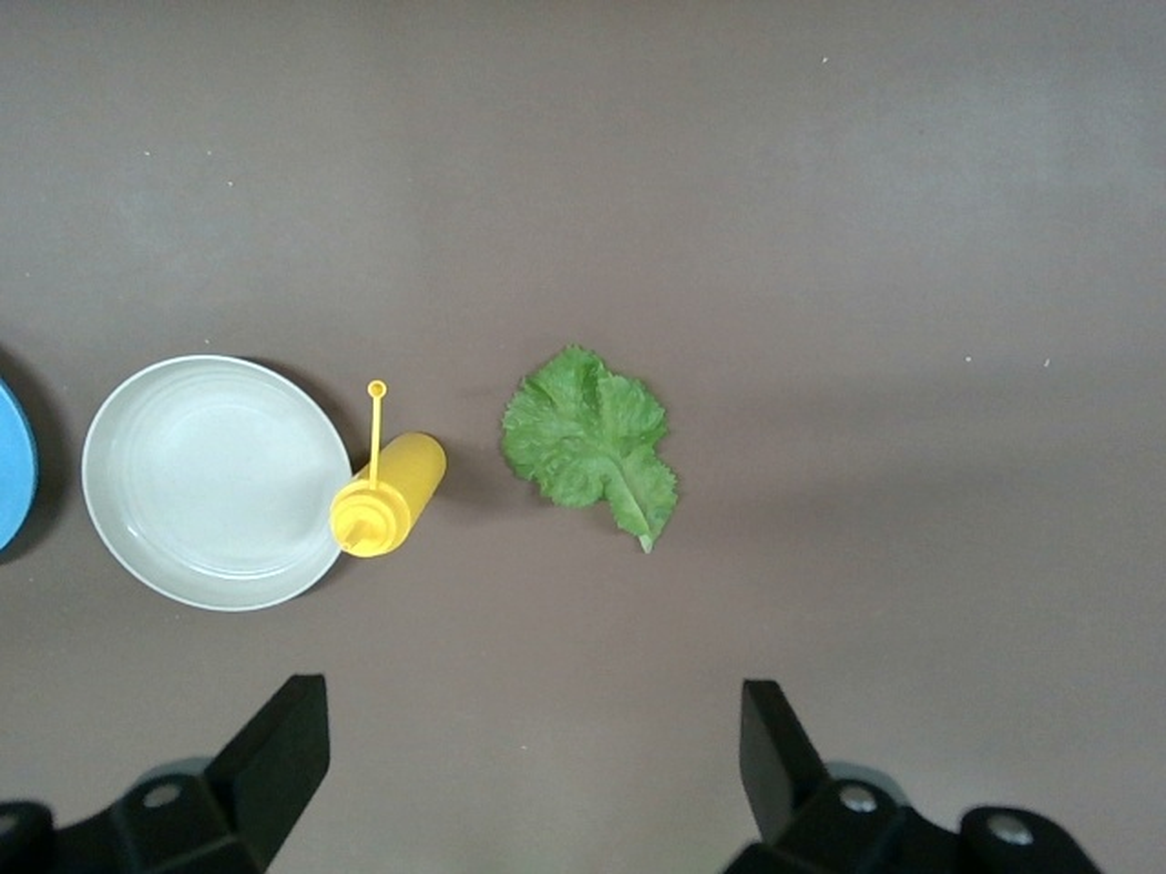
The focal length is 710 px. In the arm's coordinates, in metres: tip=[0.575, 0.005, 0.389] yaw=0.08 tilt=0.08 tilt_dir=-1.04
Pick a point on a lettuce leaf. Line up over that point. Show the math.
Lettuce leaf: pixel (585, 426)
Where the gripper would land: (550, 425)
Gap right in the image ~ 0.026 m
Gap up in the image ~ -0.001 m
Image right, in the arm's axes = (cos(yaw), sin(yaw)) = (cos(0.08), sin(0.08)) = (0.997, 0.080)
Image up, in the arm's axes = (-sin(yaw), cos(yaw)) = (-0.080, 0.997)
Move = gap right * image right + gap up * image up = 0.026 * (0.997, 0.080) + (-0.001) * (-0.080, 0.997) = (0.026, 0.001) m
New position = tip + move = (0.575, 0.005) + (0.026, 0.001) = (0.601, 0.006) m
Length of the move = sqrt(0.026**2 + 0.001**2) = 0.026 m
Already lined up (within 0.02 m)? 0.026 >= 0.02, so no
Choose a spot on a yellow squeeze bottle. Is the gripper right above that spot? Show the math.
Yellow squeeze bottle: pixel (378, 508)
Where the gripper would land: (550, 425)
Gap right in the image ~ -0.098 m
Gap up in the image ~ -0.022 m
Image right, in the arm's axes = (cos(yaw), sin(yaw)) = (cos(0.08), sin(0.08)) = (0.997, 0.080)
Image up, in the arm's axes = (-sin(yaw), cos(yaw)) = (-0.080, 0.997)
Move = gap right * image right + gap up * image up = -0.098 * (0.997, 0.080) + (-0.022) * (-0.080, 0.997) = (-0.096, -0.030) m
New position = tip + move = (0.575, 0.005) + (-0.096, -0.030) = (0.479, -0.025) m
Length of the move = sqrt((-0.096)**2 + (-0.030)**2) = 0.101 m
Lined up (within 0.02 m)? 0.101 >= 0.02, so no
